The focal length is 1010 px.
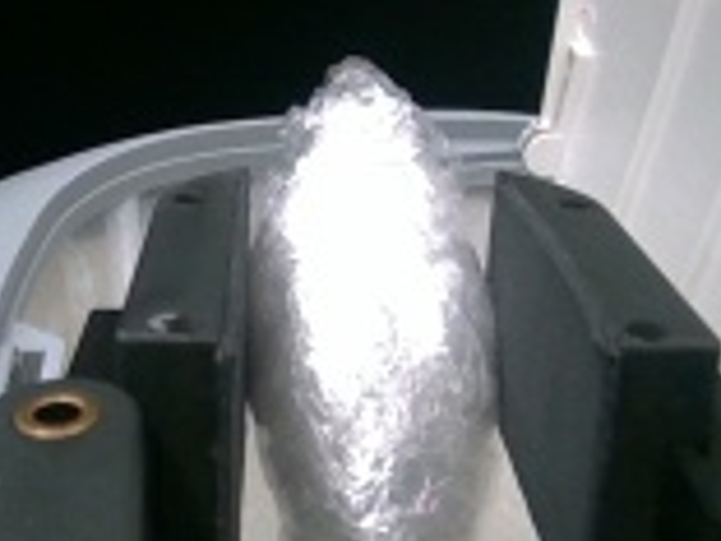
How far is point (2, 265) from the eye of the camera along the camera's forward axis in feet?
0.69

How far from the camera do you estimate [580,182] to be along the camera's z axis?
24.4cm

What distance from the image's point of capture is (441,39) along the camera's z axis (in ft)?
4.34

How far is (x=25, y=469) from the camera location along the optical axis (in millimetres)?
62

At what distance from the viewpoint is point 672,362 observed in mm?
72

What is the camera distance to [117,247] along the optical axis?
0.843 ft

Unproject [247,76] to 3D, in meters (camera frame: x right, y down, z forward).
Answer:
(-0.144, -0.246, 1.247)

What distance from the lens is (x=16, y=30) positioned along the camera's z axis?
1098mm

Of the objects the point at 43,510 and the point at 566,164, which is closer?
the point at 43,510

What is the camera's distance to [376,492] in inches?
3.36

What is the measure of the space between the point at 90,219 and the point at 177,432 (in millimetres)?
186

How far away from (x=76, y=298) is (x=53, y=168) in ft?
0.11

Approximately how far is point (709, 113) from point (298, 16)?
1084mm

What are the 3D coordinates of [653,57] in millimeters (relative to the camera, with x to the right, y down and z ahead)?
(59, -43, 206)

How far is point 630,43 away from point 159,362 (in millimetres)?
170

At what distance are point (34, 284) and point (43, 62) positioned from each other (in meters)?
0.99

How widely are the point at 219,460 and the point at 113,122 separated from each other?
47.02 inches

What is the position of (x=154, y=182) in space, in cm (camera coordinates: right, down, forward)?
(-5.5, -2.3, 26.2)

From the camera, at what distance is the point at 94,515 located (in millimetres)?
59
